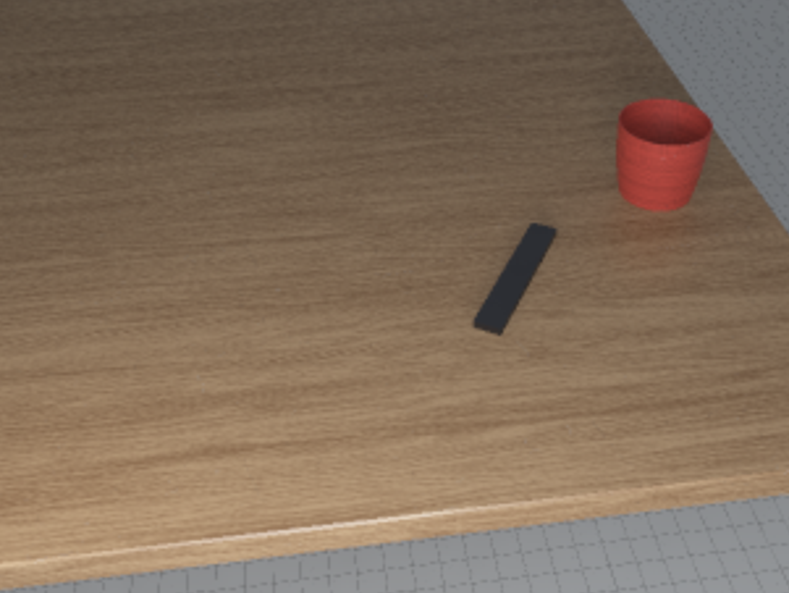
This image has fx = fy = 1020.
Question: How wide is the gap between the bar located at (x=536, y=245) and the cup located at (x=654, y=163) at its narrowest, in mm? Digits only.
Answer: 98

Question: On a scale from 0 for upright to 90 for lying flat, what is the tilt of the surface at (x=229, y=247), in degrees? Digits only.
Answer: 90

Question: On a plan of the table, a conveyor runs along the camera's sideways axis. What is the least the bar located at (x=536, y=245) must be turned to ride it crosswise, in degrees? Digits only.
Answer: 26

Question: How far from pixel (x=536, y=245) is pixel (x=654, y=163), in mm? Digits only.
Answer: 149

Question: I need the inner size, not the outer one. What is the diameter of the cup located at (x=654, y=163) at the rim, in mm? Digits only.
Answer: 93

